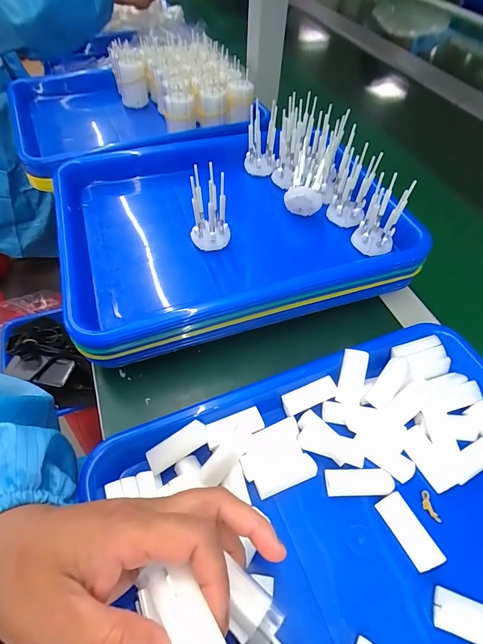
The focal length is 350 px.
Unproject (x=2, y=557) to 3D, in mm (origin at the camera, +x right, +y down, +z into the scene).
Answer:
(-109, 107, 158)

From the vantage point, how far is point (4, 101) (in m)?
0.689

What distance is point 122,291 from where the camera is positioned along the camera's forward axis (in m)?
0.316

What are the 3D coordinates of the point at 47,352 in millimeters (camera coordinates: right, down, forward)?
(-357, 56, 635)

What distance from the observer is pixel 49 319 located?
27.91 inches

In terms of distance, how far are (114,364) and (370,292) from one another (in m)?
0.241

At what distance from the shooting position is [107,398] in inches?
11.87

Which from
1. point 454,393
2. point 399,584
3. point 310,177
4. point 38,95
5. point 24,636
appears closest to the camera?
point 24,636

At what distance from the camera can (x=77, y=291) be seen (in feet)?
1.267

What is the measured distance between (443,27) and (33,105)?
1.506 metres

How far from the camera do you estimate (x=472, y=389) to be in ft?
0.947

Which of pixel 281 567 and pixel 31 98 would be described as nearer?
pixel 281 567

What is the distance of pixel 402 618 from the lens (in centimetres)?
21.5

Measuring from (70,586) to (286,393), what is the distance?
0.598 feet

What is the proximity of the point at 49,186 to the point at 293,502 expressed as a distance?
429 millimetres

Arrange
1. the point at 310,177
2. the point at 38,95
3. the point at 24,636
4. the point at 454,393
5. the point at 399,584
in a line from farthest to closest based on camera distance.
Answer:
the point at 38,95 → the point at 310,177 → the point at 454,393 → the point at 399,584 → the point at 24,636

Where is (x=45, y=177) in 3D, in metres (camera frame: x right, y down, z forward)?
(-0.228, -0.168, 0.401)

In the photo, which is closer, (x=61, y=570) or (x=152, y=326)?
(x=61, y=570)

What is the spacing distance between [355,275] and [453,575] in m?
0.225

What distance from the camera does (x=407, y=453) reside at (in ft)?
0.868

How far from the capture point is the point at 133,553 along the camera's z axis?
0.504 feet

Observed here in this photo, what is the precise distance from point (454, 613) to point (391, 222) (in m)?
0.291

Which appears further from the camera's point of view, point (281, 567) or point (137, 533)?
point (281, 567)
